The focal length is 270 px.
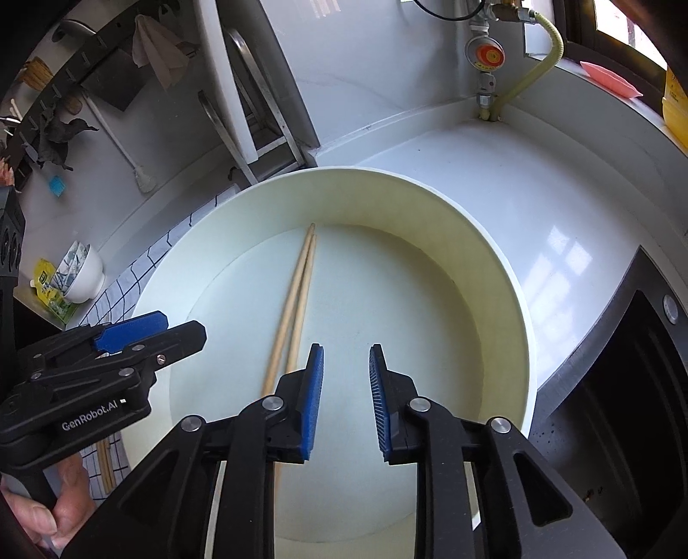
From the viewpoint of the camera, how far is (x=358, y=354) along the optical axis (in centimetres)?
17.5

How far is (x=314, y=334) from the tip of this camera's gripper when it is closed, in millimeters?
65

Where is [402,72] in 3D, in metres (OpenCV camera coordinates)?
(0.075, -0.289, 0.250)

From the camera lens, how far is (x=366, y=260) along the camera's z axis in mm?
210

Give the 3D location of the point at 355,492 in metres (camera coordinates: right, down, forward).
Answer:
(0.006, 0.122, 0.129)

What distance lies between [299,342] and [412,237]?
0.388 feet

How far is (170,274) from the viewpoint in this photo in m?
0.208

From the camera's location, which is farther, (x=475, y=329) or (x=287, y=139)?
(x=287, y=139)

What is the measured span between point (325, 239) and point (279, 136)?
188 mm

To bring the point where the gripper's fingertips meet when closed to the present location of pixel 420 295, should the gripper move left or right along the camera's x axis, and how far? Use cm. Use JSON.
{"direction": "right", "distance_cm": 5.3}

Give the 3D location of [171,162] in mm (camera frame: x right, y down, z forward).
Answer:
(-352, -265, 401)

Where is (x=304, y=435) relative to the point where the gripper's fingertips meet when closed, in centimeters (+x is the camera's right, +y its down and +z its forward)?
(-1.3, 0.5, -6.1)

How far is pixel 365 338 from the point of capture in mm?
179

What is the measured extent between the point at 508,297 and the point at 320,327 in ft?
0.419

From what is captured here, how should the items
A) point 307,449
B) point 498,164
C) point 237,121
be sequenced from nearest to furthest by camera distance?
1. point 307,449
2. point 237,121
3. point 498,164

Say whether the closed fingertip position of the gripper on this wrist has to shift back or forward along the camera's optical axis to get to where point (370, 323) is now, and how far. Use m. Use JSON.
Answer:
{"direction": "forward", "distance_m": 0.055}

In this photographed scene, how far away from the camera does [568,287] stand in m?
0.175

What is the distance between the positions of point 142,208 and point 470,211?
1.975 feet

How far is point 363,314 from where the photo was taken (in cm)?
18.8

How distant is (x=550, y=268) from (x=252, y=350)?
0.270 meters

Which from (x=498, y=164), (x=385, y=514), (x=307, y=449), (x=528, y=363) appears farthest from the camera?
(x=498, y=164)

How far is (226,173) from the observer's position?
426 mm

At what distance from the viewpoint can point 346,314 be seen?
19.1 cm

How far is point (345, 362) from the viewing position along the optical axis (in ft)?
0.572

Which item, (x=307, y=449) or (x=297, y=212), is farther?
(x=297, y=212)

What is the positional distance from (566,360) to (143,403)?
0.265m

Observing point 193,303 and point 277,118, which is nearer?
point 193,303
